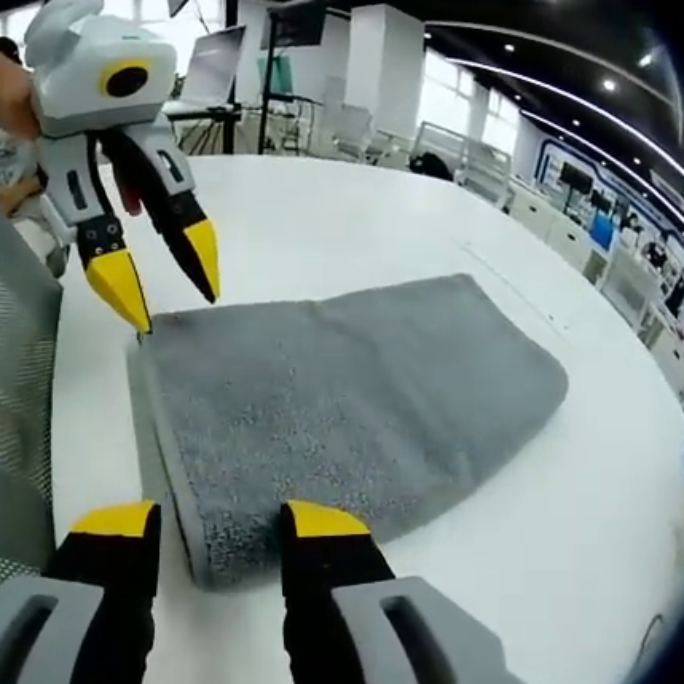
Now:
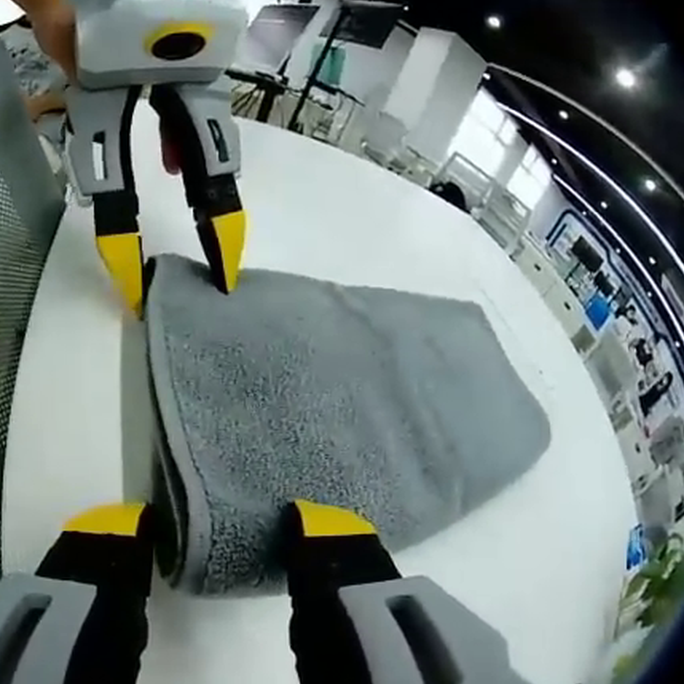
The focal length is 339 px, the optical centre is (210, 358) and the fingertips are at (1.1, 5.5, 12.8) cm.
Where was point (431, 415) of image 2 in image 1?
[425, 399]
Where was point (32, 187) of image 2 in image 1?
[26, 277]
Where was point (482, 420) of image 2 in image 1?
[483, 387]
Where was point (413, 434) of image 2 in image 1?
[408, 421]
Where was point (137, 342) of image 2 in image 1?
[141, 397]
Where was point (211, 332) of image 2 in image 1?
[201, 377]
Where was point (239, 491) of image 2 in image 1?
[241, 497]
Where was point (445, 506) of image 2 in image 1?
[453, 480]
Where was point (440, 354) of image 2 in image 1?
[428, 338]
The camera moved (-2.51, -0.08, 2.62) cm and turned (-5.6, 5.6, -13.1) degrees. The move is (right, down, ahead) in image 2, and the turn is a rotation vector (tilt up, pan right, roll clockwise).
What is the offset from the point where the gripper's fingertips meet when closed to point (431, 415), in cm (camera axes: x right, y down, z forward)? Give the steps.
In image 1: (425, 399)
Lens distortion: too large to triangulate
Depth ≈ 17.9 cm
Right of the camera ≈ 14.0 cm
Down from the camera ≈ 3.6 cm
From the fingertips = (right, down, depth) − fingertips = (14.0, 3.6, 17.9) − (1.1, 5.5, 12.8) = (12.9, -1.9, 5.1) cm
Between the fingers? no
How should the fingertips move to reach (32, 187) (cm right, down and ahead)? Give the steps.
In image 1: (26, 277)
Lens distortion: too large to triangulate
Depth ≈ 20.7 cm
Right of the camera ≈ -13.4 cm
Down from the camera ≈ -13.0 cm
From the fingertips = (right, down, depth) − fingertips = (-13.4, -13.0, 20.7) − (1.1, 5.5, 12.8) = (-14.5, -18.5, 7.9) cm
Between the fingers? no
